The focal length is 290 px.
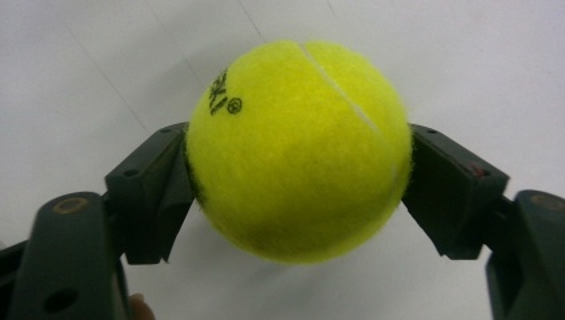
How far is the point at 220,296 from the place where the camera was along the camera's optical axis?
0.13 m

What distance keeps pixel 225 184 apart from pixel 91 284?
0.114ft

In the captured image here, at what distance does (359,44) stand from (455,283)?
0.13m

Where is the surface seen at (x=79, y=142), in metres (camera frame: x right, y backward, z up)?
(-0.080, -0.113, 0.007)

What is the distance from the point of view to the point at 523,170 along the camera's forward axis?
0.459 ft

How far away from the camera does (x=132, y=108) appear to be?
4.48 inches

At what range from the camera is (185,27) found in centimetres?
11.1

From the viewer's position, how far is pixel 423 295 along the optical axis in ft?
0.48

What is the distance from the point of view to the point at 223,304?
0.13 metres

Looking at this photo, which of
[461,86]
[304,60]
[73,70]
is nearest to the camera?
[304,60]

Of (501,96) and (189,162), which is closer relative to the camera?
(189,162)

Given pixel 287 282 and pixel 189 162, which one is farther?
pixel 287 282

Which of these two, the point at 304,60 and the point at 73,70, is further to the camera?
the point at 73,70

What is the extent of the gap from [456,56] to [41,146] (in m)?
0.18

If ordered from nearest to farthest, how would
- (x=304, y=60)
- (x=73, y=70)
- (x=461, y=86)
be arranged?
(x=304, y=60)
(x=73, y=70)
(x=461, y=86)

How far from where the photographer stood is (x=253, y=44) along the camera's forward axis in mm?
115

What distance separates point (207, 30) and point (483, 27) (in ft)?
0.39

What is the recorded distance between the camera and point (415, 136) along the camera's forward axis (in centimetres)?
9.3

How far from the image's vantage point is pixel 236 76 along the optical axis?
79mm

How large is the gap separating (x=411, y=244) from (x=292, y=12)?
119mm

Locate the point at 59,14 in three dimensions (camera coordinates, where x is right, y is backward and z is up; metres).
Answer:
(-0.082, -0.105, 0.053)

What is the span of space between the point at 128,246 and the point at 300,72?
0.06 meters

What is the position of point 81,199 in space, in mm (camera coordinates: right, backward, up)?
(-49, -70, -10)
